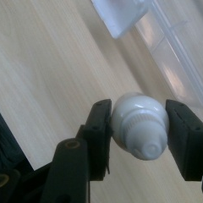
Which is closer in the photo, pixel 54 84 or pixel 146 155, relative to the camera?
pixel 146 155

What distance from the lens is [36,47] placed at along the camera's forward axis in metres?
0.256

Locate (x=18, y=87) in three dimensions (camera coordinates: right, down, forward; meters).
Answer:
(-0.112, -0.019, 0.261)

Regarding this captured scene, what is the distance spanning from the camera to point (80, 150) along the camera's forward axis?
0.067 metres

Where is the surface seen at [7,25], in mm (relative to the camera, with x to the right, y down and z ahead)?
(-125, -101, 259)

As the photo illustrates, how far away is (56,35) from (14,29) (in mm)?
56

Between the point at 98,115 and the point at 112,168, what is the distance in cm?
18.7

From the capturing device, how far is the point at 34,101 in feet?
0.851

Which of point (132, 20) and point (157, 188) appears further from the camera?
point (157, 188)

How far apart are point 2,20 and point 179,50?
0.772ft

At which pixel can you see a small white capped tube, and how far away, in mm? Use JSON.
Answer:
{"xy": [140, 129], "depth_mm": 75}

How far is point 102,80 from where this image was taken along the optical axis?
250 millimetres

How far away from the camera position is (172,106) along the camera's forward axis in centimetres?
9.3

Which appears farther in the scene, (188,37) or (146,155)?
(188,37)

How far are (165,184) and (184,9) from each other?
0.786ft

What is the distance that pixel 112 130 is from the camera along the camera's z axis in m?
0.093

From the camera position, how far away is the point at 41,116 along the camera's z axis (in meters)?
0.259

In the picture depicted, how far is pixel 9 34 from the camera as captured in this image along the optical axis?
0.849ft
